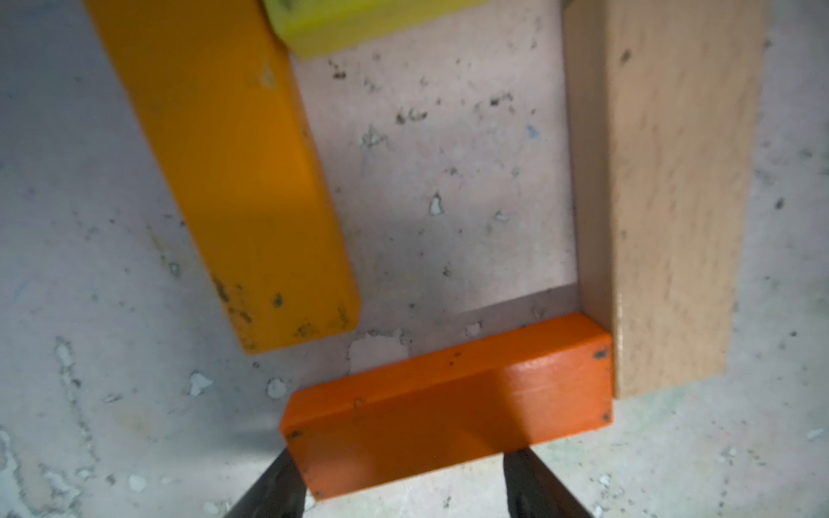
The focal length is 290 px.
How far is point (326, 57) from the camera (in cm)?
6.2
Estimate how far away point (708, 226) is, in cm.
6.6
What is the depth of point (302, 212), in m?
0.060
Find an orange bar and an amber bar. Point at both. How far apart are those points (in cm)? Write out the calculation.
Orange bar: at (449, 403), depth: about 7.7 cm
Amber bar: at (224, 170), depth: about 5.8 cm
Difference across the image: about 7.0 cm
Depth difference = 7.7 - 5.8 = 1.9 cm
Total distance = sqrt(difference across the image^2 + depth difference^2) = sqrt(7.0^2 + 1.9^2) = 7.3 cm
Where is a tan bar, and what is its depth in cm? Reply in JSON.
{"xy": [663, 202], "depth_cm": 6.4}
